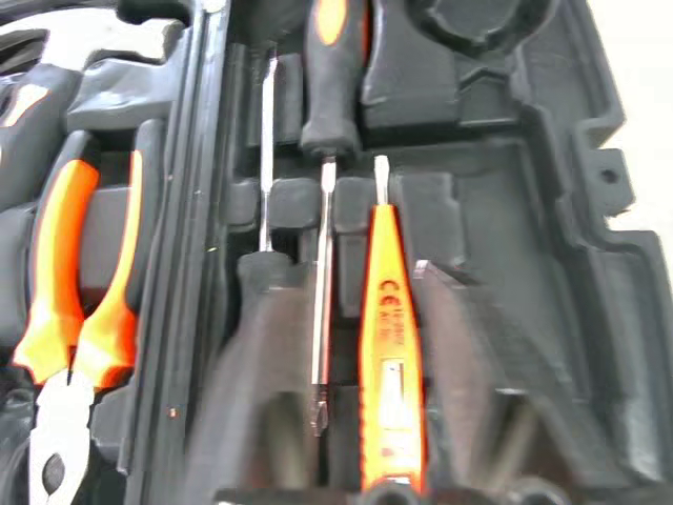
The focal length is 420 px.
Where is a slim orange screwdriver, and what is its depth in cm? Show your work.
Location: (390, 347)
Endpoints: (361, 325), (418, 324)
Apparent size = √((418 − 361)² + (325 − 324)²) = 57 px
True size ≈ 1.7 cm
Depth = focal length × true size / apparent size = 420 × 1.7 / 57 = 12.5 cm
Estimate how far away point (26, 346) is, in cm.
13.6
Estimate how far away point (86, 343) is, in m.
0.132
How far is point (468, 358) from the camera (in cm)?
8.0
